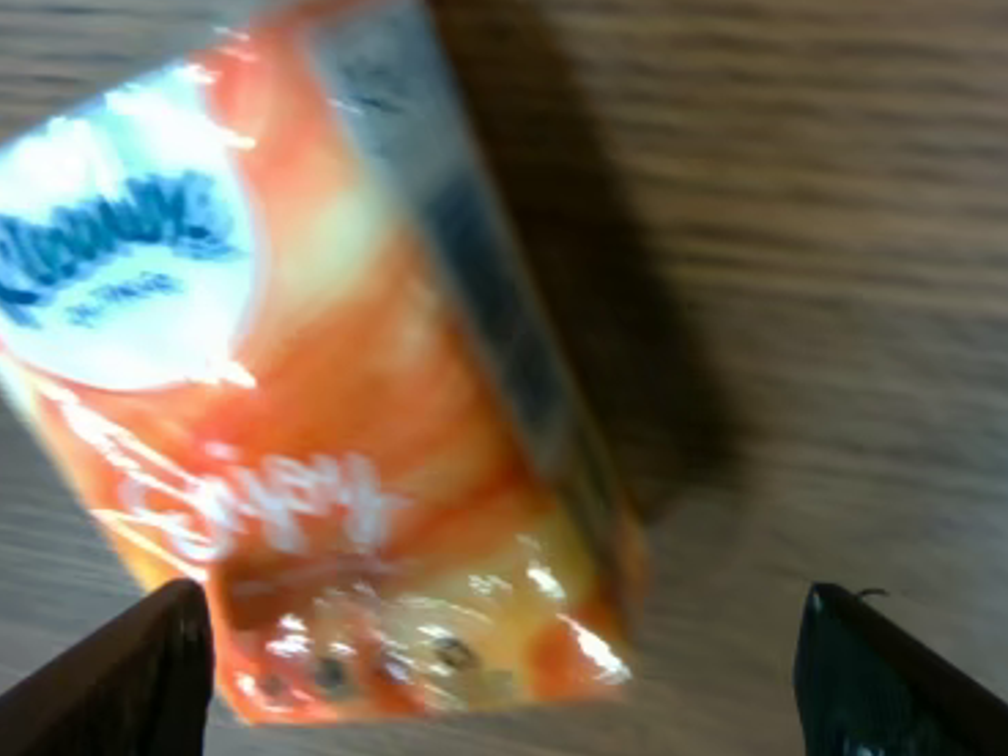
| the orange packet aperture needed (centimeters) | 5.3 |
